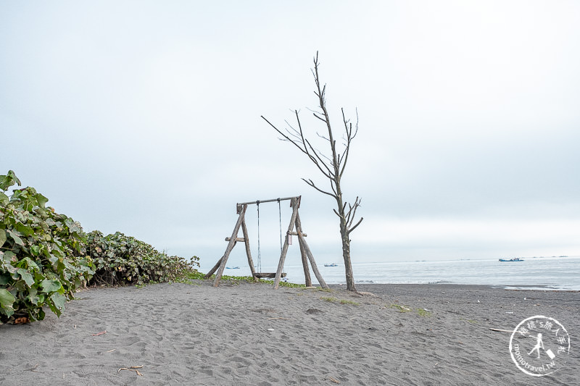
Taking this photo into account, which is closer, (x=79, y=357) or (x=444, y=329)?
(x=79, y=357)

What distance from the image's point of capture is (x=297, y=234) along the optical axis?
11883 mm

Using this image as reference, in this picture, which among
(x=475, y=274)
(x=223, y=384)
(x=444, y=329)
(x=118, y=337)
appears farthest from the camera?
(x=475, y=274)

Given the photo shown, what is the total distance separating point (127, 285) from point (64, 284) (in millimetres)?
5978

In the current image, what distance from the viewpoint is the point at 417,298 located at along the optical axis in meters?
11.9

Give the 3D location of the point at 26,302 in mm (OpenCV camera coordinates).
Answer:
(-3096, 1286, 4441)

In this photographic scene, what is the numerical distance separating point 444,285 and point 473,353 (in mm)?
15459

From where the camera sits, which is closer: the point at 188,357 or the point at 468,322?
the point at 188,357

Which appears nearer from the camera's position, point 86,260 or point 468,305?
point 86,260

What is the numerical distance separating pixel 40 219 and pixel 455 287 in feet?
59.9

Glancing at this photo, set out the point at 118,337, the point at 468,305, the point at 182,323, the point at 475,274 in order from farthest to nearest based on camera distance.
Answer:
the point at 475,274 → the point at 468,305 → the point at 182,323 → the point at 118,337

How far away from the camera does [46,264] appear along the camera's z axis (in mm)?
4965

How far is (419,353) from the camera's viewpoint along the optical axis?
17.4 ft

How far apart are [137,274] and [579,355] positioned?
399 inches

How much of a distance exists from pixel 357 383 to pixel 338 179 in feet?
25.3

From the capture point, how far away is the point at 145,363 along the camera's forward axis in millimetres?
4031

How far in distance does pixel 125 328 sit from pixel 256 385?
237 centimetres

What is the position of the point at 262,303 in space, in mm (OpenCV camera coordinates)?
(-583, 2303, 7902)

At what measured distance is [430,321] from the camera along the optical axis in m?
7.57

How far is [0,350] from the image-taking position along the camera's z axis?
392 cm

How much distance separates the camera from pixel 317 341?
5.47m

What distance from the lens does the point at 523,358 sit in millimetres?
5449

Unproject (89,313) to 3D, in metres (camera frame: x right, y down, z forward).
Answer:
(-3.09, 1.86, 5.83)
